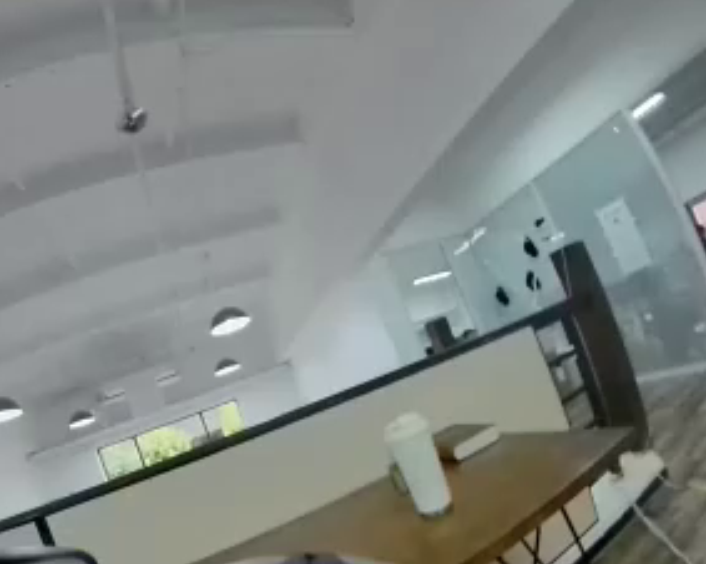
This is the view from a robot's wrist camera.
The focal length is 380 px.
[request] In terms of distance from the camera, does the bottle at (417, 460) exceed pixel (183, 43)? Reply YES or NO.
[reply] NO
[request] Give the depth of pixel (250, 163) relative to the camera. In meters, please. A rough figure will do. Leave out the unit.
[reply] 3.95
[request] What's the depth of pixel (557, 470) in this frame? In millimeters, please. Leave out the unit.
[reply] 605
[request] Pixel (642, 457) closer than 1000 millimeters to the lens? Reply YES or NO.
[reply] NO
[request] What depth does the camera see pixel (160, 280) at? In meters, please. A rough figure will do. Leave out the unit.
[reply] 4.90
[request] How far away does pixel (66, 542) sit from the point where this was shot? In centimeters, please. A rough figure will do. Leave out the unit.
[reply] 65
